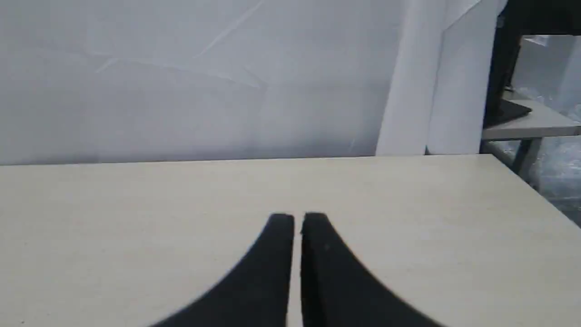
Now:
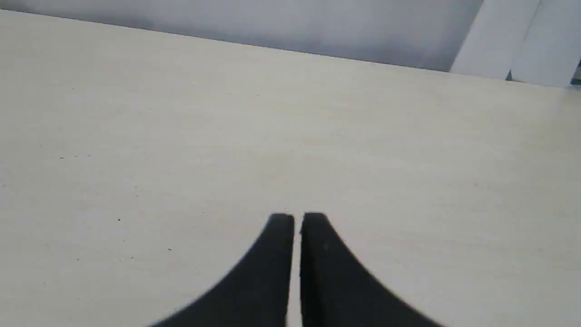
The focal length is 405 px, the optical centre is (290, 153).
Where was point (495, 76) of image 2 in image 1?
[414, 153]
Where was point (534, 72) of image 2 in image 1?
[446, 145]
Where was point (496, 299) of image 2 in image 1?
out of view
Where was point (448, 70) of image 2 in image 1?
[373, 154]
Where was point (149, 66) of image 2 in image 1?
[97, 206]
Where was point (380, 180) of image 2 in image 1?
hidden
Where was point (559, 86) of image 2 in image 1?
[470, 153]
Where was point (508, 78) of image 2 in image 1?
[426, 153]
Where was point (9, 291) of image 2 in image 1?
out of view
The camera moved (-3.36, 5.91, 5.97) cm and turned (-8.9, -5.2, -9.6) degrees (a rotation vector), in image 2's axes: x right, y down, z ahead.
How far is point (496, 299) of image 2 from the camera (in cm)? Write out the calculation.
In image 1: out of view, so can't triangulate
Depth by eye ~ 32.2 cm
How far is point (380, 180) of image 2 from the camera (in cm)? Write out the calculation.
In image 1: hidden, so can't triangulate
Depth by eye ~ 42.7 cm
